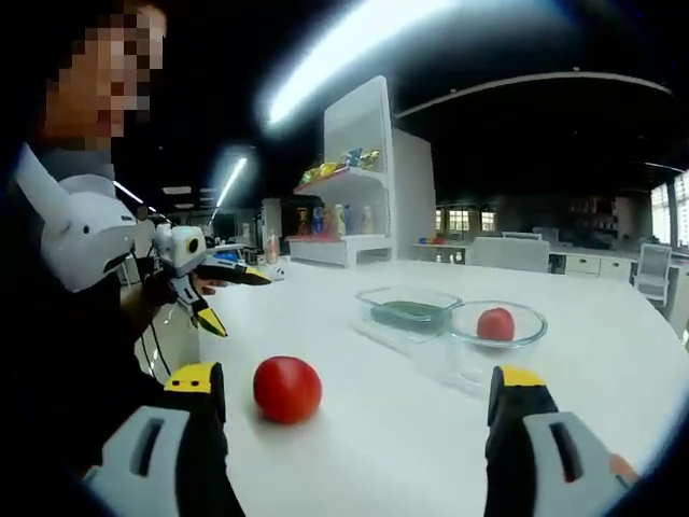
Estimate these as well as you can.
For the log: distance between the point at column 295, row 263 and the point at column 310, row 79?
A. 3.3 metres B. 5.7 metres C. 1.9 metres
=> C
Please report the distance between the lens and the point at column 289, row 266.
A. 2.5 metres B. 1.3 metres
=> B
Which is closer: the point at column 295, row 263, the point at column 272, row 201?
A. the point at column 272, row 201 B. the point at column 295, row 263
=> B
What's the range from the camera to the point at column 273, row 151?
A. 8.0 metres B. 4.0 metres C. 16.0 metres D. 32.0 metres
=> B
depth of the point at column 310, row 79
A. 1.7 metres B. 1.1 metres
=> A
